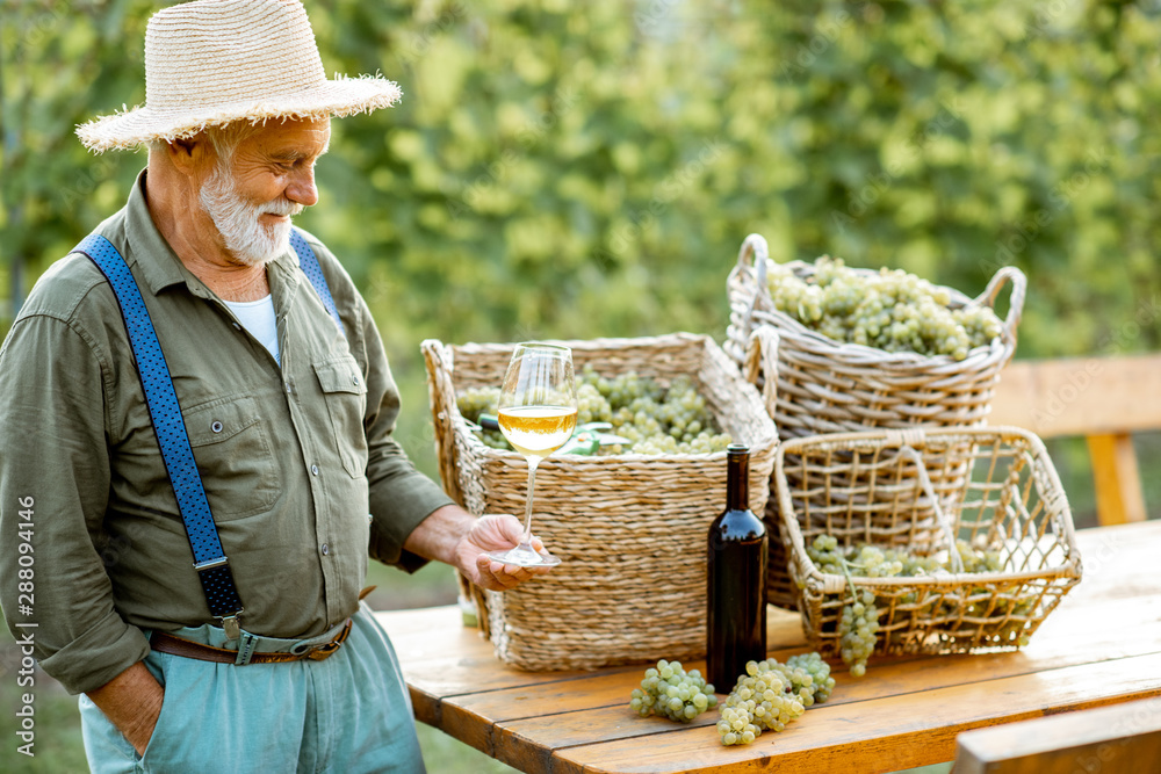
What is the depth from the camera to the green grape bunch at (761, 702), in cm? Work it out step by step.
Edges: (717, 728), (800, 696)
Actual span parallel to the image plane ≈ 10.6 cm
Apparent span = √((800 − 717)² + (728 − 696)²) = 89 px
Focal length ≈ 2440 px
Depth = focal length × actual span ÷ apparent span = 2440 × 10.6 ÷ 89 = 290.6 cm
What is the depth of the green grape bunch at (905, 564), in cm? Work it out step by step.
Edges: (812, 562), (1003, 562)
Actual span parallel to the image plane ≈ 24.5 cm
Apparent span = 1003 − 812 = 191 px
Depth = focal length × actual span ÷ apparent span = 2440 × 24.5 ÷ 191 = 313.0 cm
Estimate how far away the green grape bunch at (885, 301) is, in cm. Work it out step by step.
Edges: (767, 285), (1002, 331)
Actual span parallel to the image plane ≈ 33.0 cm
Apparent span = √((1002 − 767)² + (331 − 285)²) = 239 px
Depth = focal length × actual span ÷ apparent span = 2440 × 33.0 ÷ 239 = 336.9 cm
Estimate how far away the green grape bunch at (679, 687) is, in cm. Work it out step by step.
Edges: (630, 702), (717, 701)
Actual span parallel to the image plane ≈ 10.6 cm
Apparent span = √((717 − 630)² + (702 − 701)²) = 87 px
Depth = focal length × actual span ÷ apparent span = 2440 × 10.6 ÷ 87 = 297.3 cm
